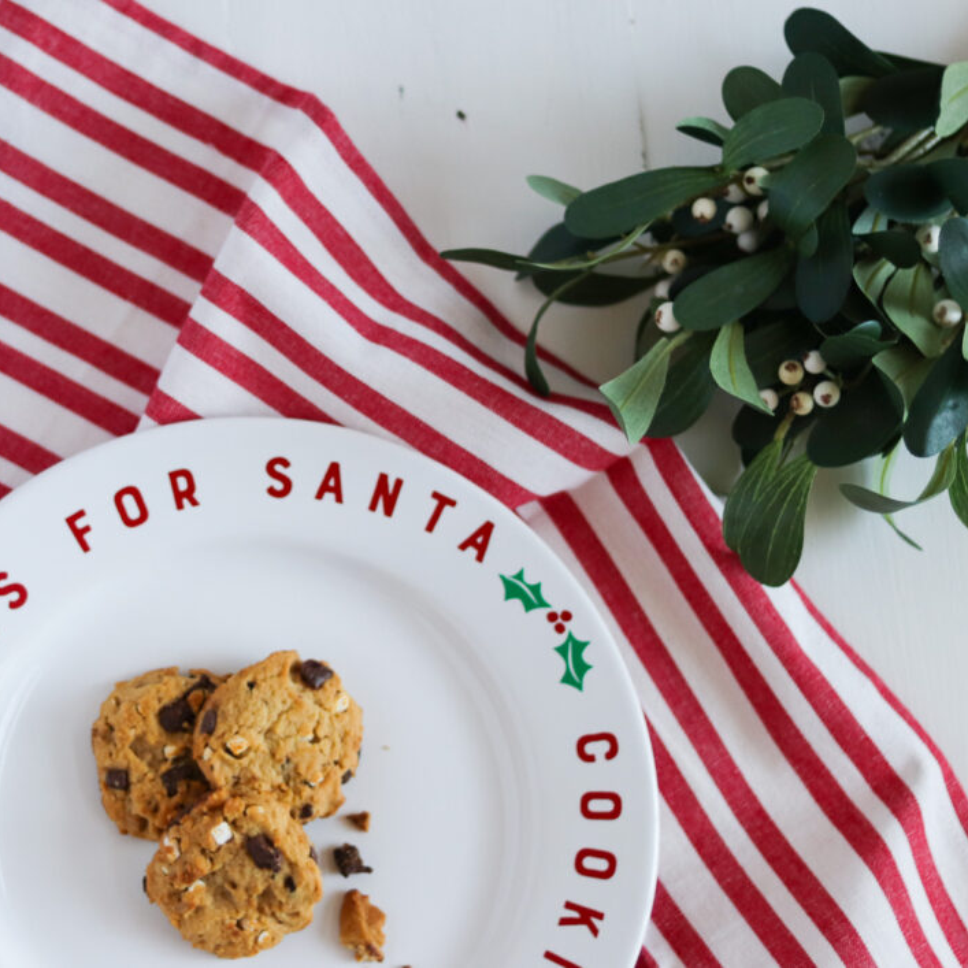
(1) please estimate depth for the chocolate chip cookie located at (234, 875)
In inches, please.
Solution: 22.5 in
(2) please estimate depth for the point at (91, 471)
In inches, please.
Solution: 23.5 in
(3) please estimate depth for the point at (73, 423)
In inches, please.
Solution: 24.9 in
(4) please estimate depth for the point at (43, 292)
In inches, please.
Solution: 25.1 in
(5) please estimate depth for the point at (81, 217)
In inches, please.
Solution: 25.2 in
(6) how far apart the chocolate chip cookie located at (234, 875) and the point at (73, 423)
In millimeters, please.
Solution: 166 mm
